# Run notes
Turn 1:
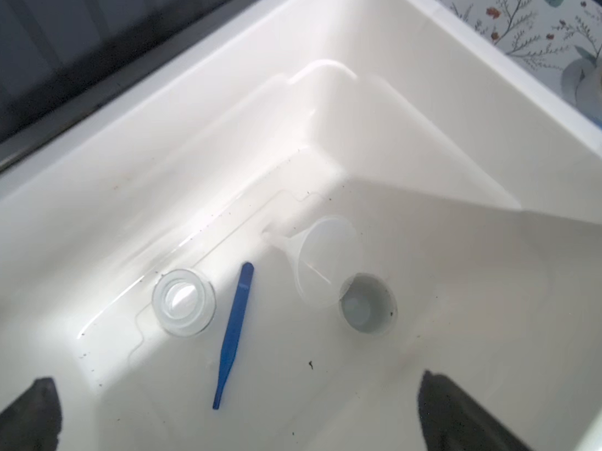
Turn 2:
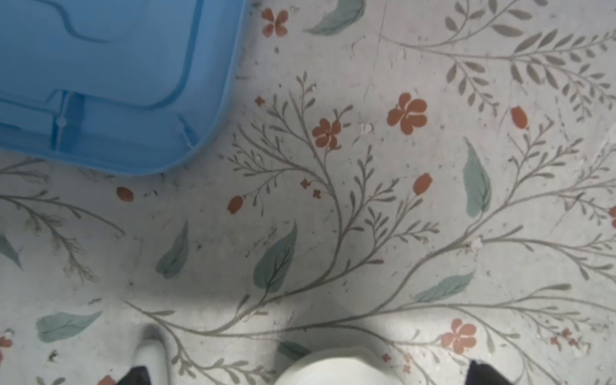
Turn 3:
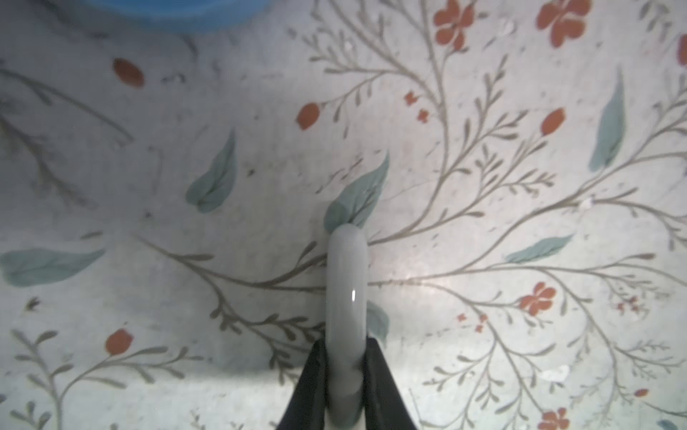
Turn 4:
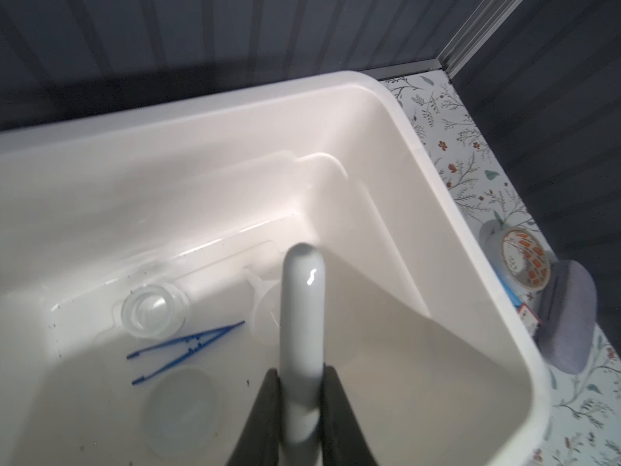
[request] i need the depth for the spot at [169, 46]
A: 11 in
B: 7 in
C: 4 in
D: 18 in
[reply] A
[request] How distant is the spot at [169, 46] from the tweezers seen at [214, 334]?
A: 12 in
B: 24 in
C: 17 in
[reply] A
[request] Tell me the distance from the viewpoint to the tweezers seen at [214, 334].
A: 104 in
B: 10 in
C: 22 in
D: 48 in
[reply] B
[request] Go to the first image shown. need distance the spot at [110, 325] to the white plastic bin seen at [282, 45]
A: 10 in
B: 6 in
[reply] A
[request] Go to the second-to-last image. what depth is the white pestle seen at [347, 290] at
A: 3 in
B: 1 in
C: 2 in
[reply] A
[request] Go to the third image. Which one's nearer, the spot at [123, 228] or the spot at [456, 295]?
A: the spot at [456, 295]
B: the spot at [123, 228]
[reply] B
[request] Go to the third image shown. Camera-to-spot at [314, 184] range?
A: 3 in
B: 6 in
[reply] A
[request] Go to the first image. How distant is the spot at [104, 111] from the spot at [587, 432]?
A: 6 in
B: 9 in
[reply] B
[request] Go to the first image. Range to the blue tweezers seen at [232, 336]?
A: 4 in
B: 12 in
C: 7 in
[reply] B
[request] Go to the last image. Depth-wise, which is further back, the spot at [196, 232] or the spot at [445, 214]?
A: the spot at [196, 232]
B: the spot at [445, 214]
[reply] A
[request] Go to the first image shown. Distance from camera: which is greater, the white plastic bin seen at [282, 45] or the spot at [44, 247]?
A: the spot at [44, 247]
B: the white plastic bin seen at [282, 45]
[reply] B
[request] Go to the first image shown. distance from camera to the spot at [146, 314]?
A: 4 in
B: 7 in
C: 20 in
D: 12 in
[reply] D
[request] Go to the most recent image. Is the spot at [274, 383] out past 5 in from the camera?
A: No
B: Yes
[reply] A
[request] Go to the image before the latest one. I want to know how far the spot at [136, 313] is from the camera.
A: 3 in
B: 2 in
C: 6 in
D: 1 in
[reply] A
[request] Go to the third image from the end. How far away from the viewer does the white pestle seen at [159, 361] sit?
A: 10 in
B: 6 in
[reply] B
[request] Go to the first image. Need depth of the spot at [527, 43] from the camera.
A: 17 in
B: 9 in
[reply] A
